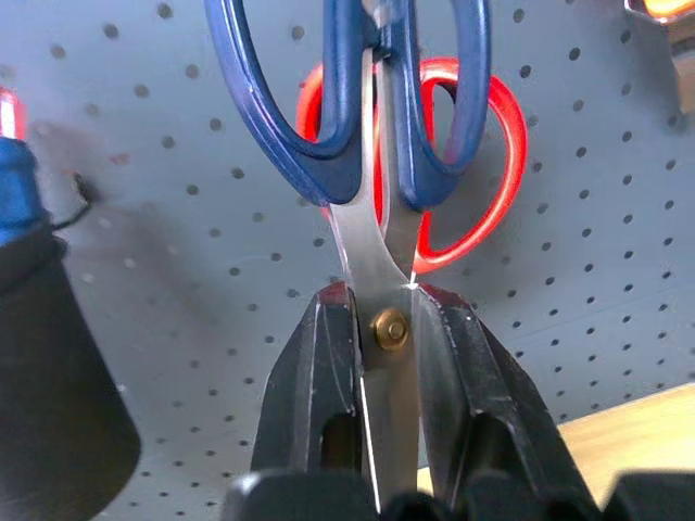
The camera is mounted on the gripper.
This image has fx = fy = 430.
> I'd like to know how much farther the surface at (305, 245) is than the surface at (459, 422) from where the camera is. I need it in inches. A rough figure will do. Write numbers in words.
Seven inches.
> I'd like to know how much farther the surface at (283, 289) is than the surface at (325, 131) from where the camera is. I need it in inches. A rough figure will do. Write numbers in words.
Six inches.
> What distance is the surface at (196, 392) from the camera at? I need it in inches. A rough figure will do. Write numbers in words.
Eleven inches.
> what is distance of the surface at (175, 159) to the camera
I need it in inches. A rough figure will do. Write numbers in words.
Eight inches.
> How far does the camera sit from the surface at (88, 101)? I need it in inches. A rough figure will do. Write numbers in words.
Eight inches.
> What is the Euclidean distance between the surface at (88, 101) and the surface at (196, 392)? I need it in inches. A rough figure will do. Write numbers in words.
Seven inches.
